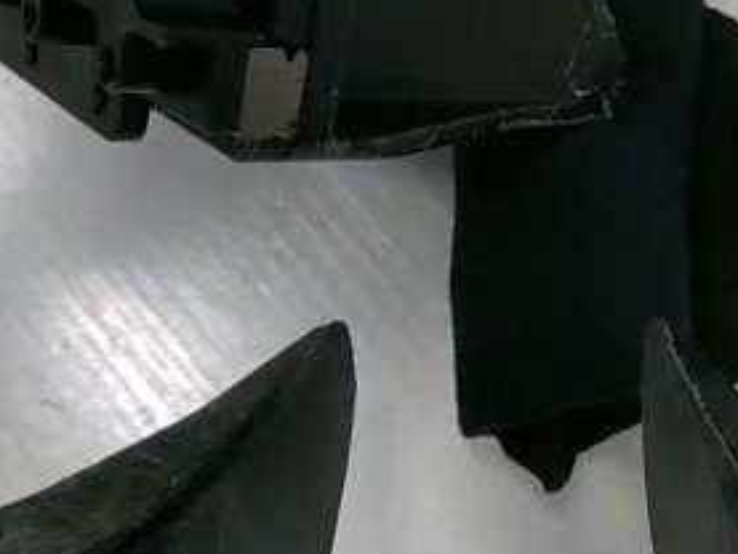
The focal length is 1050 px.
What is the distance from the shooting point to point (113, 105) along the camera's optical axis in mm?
117

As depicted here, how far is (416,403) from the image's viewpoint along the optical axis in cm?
21.1

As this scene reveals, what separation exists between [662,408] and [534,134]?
2.70 inches

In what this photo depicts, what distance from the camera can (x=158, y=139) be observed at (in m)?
0.219

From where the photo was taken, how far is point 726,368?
0.613ft

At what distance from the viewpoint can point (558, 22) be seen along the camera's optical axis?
0.159 metres

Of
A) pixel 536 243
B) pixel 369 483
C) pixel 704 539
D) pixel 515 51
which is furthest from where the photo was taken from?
pixel 369 483

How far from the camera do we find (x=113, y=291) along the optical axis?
220mm

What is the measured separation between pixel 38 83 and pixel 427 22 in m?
0.050

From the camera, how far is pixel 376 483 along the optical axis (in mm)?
211

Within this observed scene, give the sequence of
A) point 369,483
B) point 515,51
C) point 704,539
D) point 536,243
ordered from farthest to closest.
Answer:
point 369,483
point 536,243
point 515,51
point 704,539

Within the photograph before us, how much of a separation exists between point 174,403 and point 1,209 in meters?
0.053

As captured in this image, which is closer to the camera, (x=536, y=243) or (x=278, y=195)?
(x=536, y=243)

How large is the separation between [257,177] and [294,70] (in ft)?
0.358

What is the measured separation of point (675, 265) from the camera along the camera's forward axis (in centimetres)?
17.3

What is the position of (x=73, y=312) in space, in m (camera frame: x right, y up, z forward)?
(-0.058, -0.007, 0.220)

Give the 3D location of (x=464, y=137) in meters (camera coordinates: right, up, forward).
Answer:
(0.015, 0.021, 0.159)

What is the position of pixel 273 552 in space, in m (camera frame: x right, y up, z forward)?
(-0.009, -0.028, 0.111)

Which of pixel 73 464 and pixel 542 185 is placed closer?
pixel 542 185

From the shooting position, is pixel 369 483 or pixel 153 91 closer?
pixel 153 91

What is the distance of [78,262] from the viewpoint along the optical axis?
0.724ft

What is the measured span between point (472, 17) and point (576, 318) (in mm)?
55

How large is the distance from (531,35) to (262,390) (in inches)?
2.78
